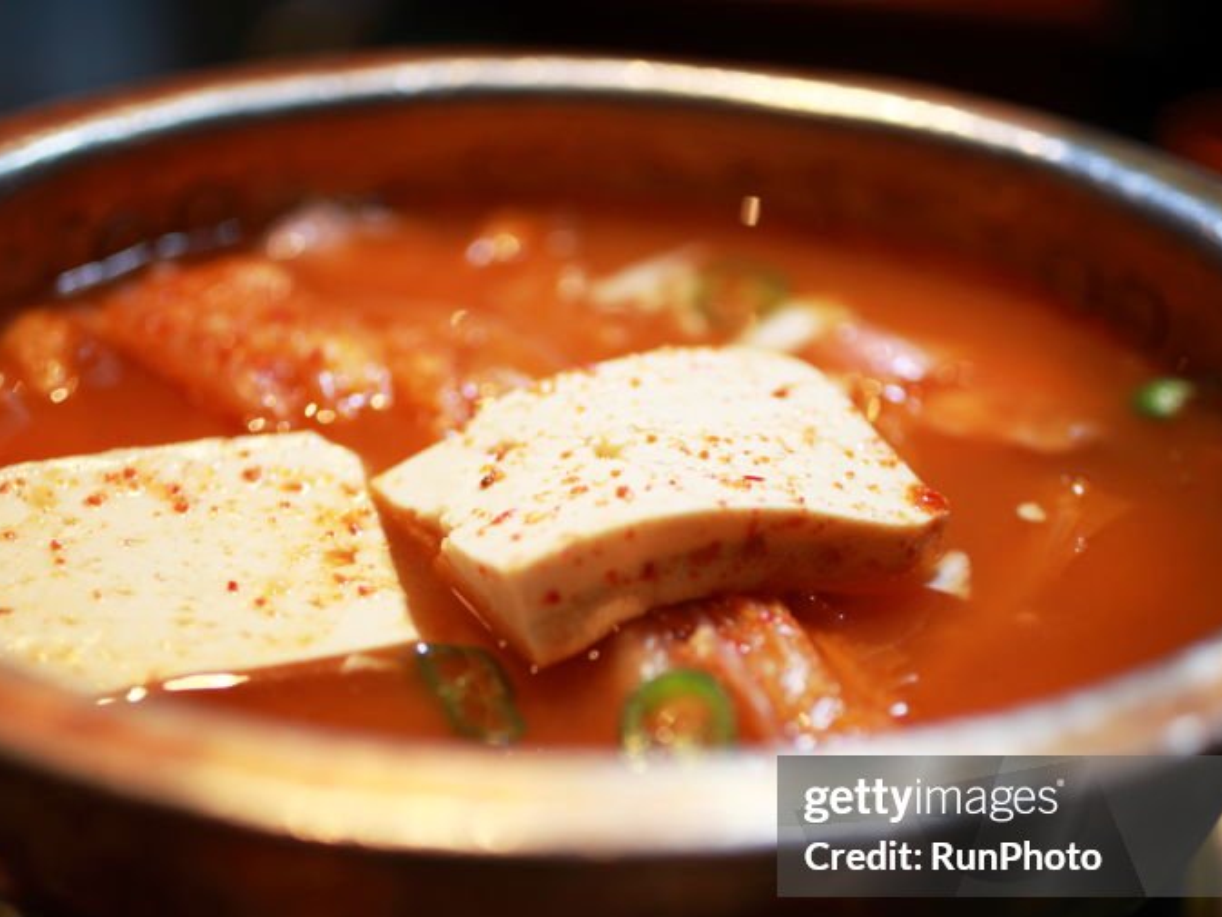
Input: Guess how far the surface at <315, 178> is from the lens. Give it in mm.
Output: 364 mm
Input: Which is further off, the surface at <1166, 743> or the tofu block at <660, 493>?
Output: the tofu block at <660, 493>
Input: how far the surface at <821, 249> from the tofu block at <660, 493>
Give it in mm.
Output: 119 mm
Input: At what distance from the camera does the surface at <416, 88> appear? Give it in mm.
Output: 358 mm
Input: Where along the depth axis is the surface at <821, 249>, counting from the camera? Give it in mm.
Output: 366 mm
